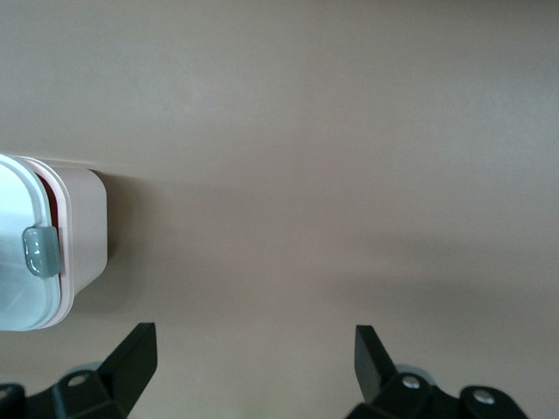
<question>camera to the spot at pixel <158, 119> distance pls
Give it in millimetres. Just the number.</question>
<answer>546</answer>
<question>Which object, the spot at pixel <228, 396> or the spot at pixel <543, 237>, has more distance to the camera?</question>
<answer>spot at pixel <228, 396></answer>
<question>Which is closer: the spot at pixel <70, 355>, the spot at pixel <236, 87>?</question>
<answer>spot at pixel <236, 87></answer>
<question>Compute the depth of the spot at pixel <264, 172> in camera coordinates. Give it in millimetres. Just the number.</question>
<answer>549</answer>
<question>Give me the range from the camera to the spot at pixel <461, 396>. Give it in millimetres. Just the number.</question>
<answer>103</answer>
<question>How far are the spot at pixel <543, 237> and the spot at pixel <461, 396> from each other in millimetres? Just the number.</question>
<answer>567</answer>
